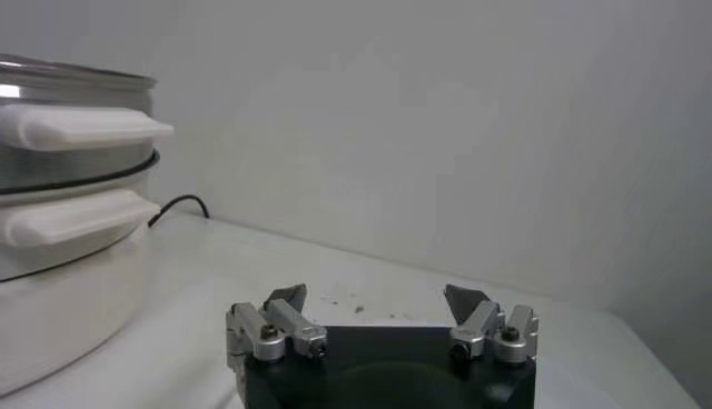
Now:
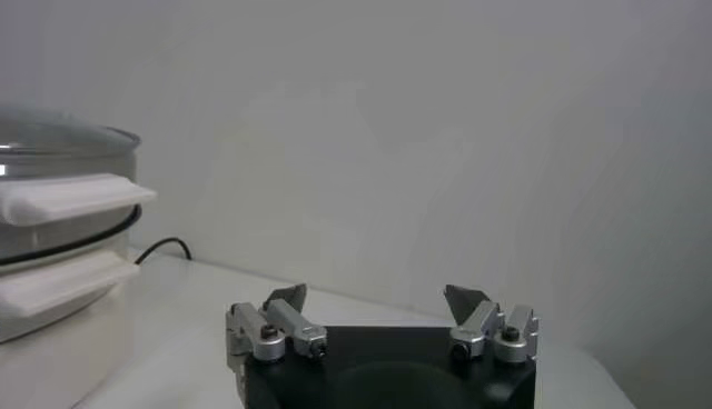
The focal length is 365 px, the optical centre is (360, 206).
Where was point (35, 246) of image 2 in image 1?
[54, 177]
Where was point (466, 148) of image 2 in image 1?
[493, 99]
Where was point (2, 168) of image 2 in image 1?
[16, 90]
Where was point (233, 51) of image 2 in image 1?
out of view
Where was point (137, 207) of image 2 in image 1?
[155, 152]
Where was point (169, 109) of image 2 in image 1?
[183, 62]
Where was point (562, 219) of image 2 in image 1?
[592, 175]
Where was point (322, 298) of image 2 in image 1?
[340, 256]
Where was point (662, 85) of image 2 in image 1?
out of view
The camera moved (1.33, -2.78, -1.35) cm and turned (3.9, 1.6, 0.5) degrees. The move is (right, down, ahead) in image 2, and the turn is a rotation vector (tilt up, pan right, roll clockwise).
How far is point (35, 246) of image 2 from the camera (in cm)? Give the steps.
Same point in image 1: (54, 177)
Lens distortion: small
Corrected for the turn = (54, 177) rotated by (-3.9, -1.6, -0.5) degrees = (37, 204)
Disparity in y = 204 - 246 = -42 px
Pixels from centre = 204 - 206 = -2 px
Depth = (focal length * move down - pixels from centre * move ahead) / disparity = (365 * (-2.78) - (-2) * (-1.35)) / (-42) = (-1014.7 - 2.7) / (-42) = -1017.4 / (-42) = 24.2 cm
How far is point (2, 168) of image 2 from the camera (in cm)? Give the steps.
Same point in image 1: (16, 90)
Lens distortion: small
Corrected for the turn = (16, 90) rotated by (-3.9, -1.6, -0.5) degrees = (2, 117)
Disparity in y = 117 - 168 = -51 px
Pixels from centre = 117 - 206 = -89 px
Depth = (focal length * move down - pixels from centre * move ahead) / disparity = (365 * (-2.78) - (-89) * (-1.35)) / (-51) = (-1014.7 - 120.15) / (-51) = -1134.85 / (-51) = 22.3 cm
